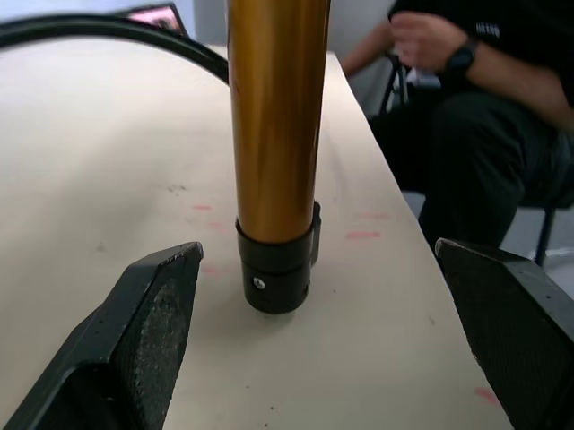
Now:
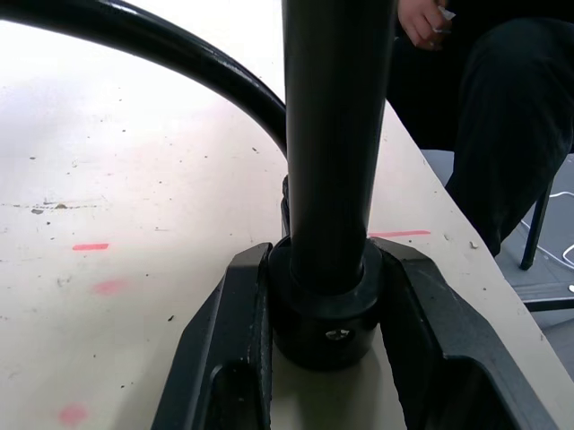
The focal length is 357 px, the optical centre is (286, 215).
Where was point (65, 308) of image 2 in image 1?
[203, 241]
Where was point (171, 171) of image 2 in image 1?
hidden
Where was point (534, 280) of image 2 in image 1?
hidden
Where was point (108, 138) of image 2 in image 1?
[211, 162]
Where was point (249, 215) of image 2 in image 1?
hidden
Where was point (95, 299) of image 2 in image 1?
[217, 239]
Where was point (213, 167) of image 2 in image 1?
hidden
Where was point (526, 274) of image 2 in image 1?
hidden
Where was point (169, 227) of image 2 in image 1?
hidden
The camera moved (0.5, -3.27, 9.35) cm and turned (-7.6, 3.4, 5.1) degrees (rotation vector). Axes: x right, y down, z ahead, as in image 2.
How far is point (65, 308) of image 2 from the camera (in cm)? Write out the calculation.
Same point in image 1: (203, 241)
Lens distortion: small
Corrected for the turn = (203, 241) rotated by (7.6, -3.4, -5.1) degrees = (181, 202)
Disparity in x = 181 - 65 = 116 px
Pixels from centre = 181 - 286 = -105 px
Depth = (focal length · move right - pixels from centre · move ahead) / disparity = (357 · 0.5 - (-105) · 9.35) / 116 = (178.5 - (-981.75)) / 116 = 1160.25 / 116 = 10.0 cm
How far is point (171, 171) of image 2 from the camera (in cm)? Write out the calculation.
Same point in image 1: hidden, so can't triangulate
Depth by eye ≈ 14.5 cm
